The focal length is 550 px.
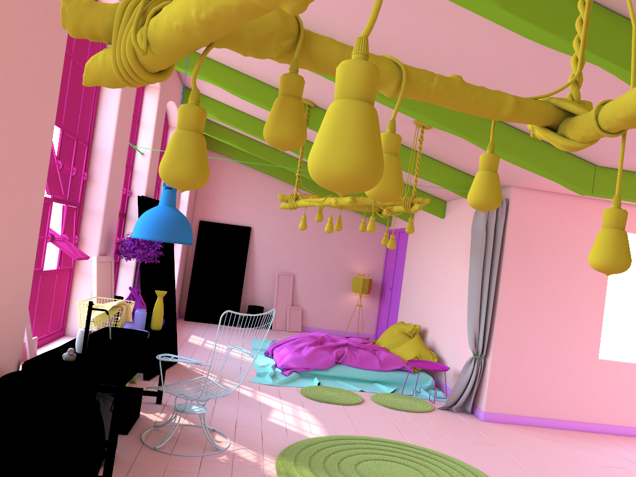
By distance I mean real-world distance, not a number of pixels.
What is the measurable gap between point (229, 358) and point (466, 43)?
611cm

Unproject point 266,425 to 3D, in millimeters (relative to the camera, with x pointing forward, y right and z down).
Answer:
(5521, -514, 1807)

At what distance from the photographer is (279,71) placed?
6.17 metres

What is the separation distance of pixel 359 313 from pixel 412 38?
9096mm

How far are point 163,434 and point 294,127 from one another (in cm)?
433

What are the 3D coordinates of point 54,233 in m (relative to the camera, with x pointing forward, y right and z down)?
(4.67, -2.23, -0.09)

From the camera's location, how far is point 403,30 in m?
4.15

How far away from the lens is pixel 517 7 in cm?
294

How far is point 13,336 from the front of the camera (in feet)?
11.3

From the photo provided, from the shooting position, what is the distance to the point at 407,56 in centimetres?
454

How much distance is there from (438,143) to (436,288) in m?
3.35

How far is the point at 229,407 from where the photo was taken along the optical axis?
597cm

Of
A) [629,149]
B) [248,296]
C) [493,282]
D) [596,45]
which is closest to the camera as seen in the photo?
[596,45]

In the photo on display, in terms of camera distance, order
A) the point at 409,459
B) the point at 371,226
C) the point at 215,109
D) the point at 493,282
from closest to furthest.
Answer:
the point at 409,459 < the point at 371,226 < the point at 493,282 < the point at 215,109

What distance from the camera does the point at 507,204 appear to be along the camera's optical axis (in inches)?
272

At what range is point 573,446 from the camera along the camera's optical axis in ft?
20.4

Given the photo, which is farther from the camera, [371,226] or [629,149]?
[371,226]

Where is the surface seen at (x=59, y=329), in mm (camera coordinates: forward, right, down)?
(4971, -2329, 764)

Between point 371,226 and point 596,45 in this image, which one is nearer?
point 596,45

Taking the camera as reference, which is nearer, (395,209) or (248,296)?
(395,209)

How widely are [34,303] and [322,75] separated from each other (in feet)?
10.1

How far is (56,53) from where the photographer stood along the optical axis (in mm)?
3522

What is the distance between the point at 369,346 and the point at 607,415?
3.41 metres
